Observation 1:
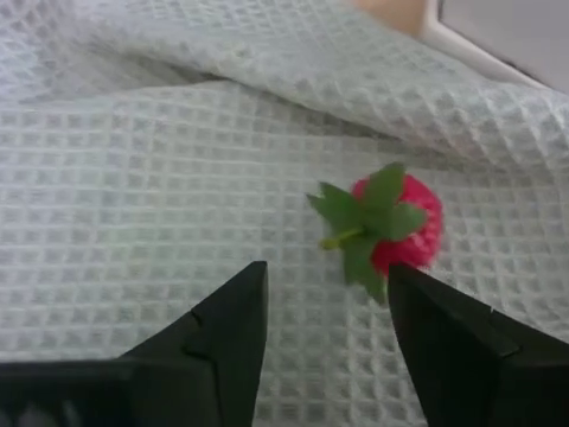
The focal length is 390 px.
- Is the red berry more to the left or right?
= right
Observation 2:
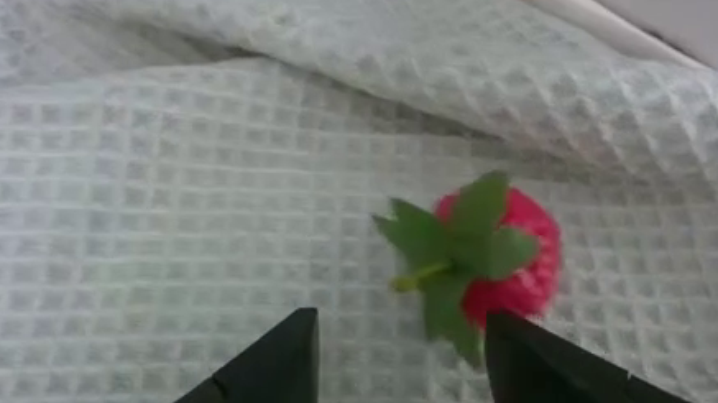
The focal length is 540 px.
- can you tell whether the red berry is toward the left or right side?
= right
